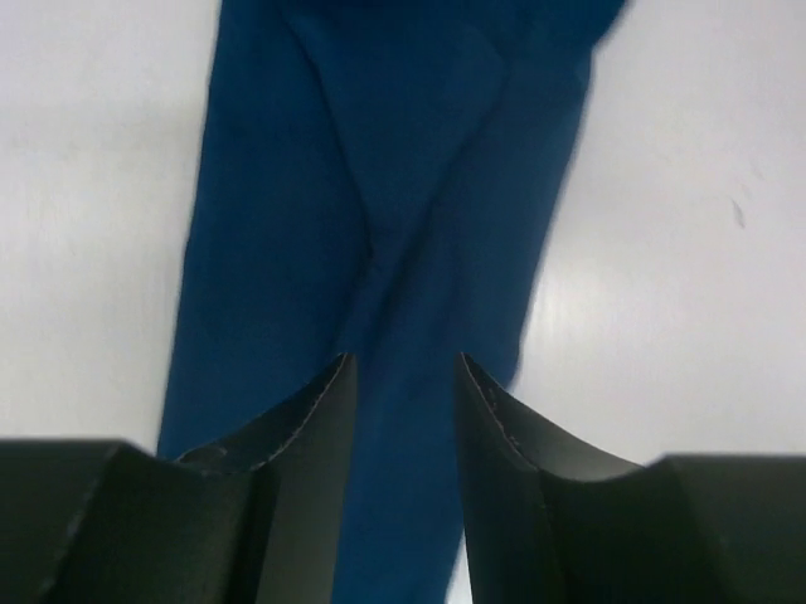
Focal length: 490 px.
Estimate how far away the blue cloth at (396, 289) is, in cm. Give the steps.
Physical size ≈ 18.9 cm
Endpoints: (185, 257), (527, 309)
Size in pixels = √((527 − 185)² + (309 − 257)²) = 346 px
Depth = focal length × physical size / size in pixels = 490 × 18.9 / 346 = 26.8 cm
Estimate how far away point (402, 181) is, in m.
0.261
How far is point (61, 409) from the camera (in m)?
0.278
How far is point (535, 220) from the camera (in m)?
0.260
